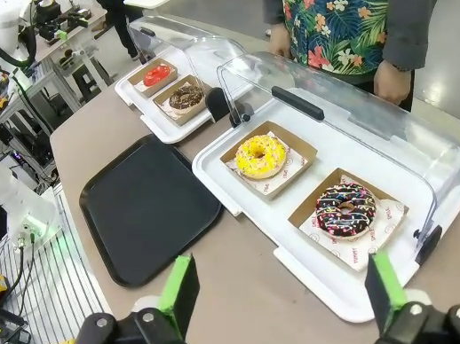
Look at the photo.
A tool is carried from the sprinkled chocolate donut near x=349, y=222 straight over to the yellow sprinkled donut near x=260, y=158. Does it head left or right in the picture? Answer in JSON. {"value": "left"}
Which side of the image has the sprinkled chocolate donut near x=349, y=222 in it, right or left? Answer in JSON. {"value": "right"}
